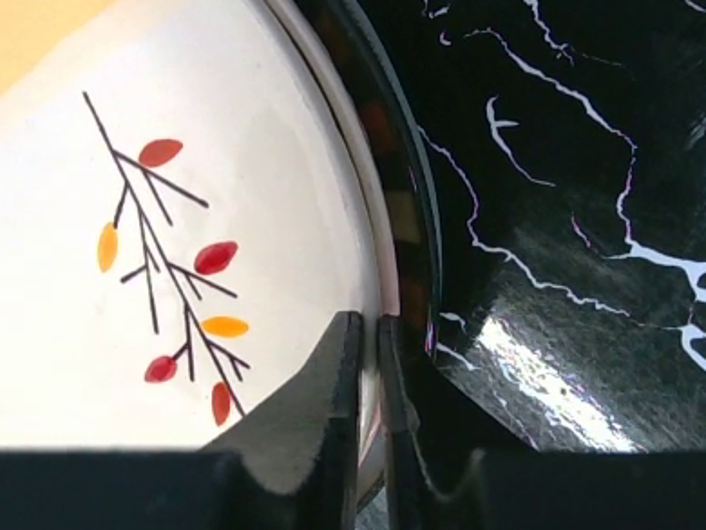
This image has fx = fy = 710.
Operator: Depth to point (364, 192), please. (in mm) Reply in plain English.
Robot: From where the picture was taken, point (364, 192) is about 149 mm away.
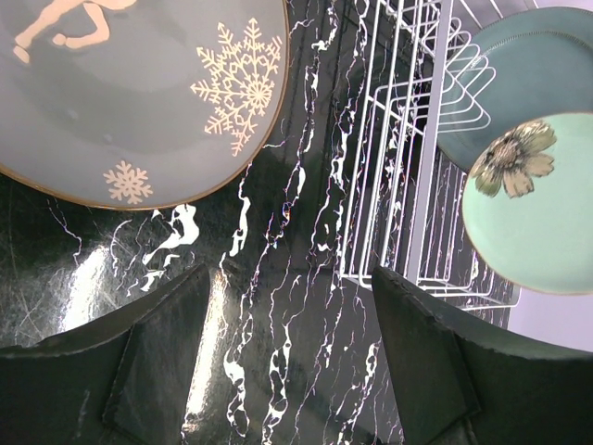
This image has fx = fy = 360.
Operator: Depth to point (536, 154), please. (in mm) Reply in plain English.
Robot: From where the picture was taken, point (536, 154) is about 405 mm away.
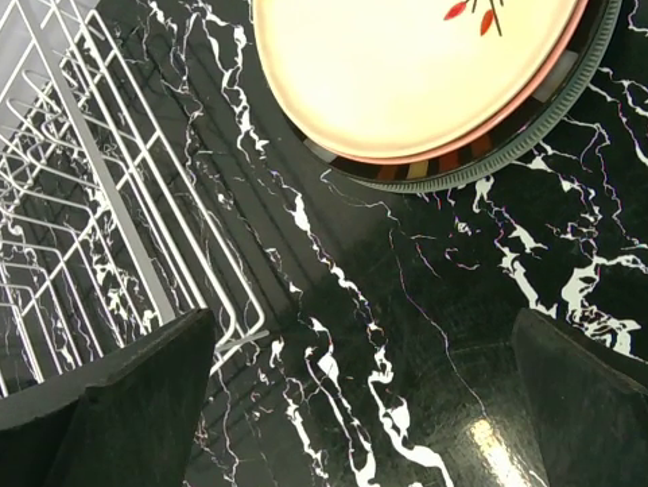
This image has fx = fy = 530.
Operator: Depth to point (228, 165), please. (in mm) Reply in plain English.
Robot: From where the picture was taken, point (228, 165) is about 435 mm away.
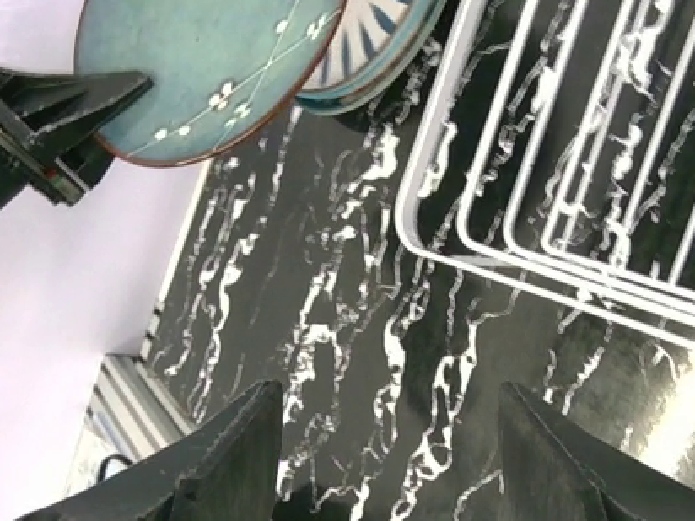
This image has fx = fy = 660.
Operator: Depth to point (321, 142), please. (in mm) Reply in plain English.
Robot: From where the picture was taken, point (321, 142) is about 541 mm away.
